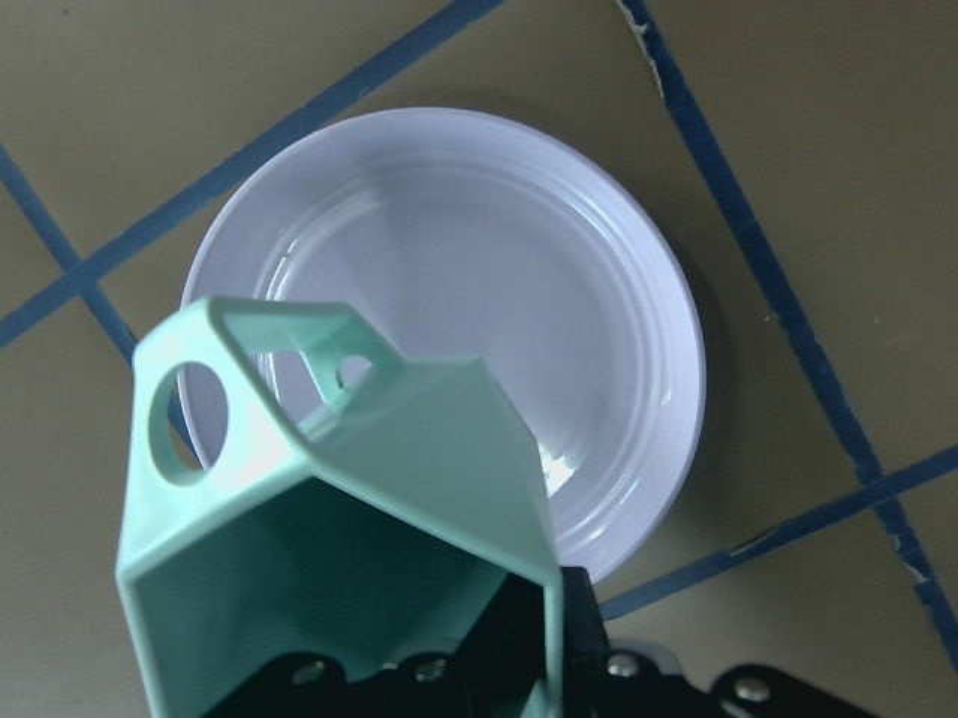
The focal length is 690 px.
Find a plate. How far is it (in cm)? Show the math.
Pixel: (630, 329)
Edge pixels: (277, 155), (695, 443)
Size in pixels = √((695 - 277)² + (443 - 155)²) = 508 px
Actual size ≈ 18.4 cm
Distance from the camera = focal length × actual size / size in pixels = 690 × 18.4 / 508 = 25.0 cm
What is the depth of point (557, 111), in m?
0.249
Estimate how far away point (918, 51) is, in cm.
23.0
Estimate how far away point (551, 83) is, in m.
0.247
